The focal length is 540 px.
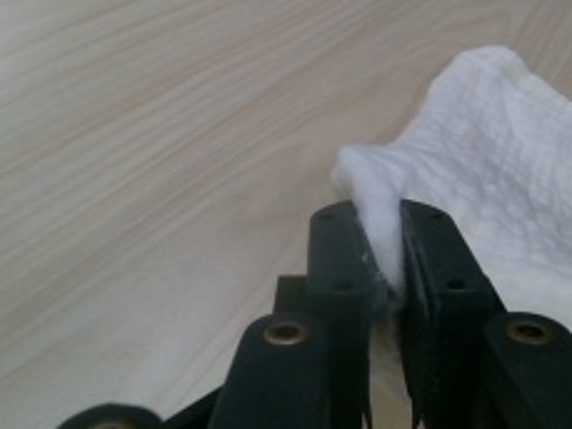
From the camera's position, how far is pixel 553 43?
13.64 inches

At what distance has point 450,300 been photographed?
0.069 meters

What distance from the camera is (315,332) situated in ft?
0.218

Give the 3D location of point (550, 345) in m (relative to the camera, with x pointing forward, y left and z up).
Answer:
(0.065, -0.033, -0.016)

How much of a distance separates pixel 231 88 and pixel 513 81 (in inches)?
6.42

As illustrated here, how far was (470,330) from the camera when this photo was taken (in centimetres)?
7.1

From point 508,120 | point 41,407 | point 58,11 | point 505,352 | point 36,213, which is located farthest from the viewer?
point 508,120

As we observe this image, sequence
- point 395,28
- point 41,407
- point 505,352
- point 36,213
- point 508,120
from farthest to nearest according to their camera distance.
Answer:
point 395,28, point 508,120, point 36,213, point 41,407, point 505,352

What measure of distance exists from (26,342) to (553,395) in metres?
0.156

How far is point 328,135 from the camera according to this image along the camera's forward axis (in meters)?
0.248

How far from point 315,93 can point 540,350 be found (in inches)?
8.36

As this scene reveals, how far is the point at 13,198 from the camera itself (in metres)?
0.194

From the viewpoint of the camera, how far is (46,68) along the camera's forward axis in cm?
23.1

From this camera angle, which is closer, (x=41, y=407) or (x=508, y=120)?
(x=41, y=407)

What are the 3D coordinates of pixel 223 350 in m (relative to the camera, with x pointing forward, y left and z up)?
(0.181, 0.020, -0.045)

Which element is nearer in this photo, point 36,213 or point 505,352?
point 505,352

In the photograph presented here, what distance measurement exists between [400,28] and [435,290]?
0.897 feet

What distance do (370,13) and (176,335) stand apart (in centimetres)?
22.2

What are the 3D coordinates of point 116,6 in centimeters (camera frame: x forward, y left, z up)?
(26.3, 8.0, 9.9)

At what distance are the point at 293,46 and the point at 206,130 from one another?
0.079 metres

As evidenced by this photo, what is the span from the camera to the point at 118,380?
0.552 ft

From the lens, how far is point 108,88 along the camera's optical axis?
23.3 cm

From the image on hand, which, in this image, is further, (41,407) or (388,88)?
(388,88)
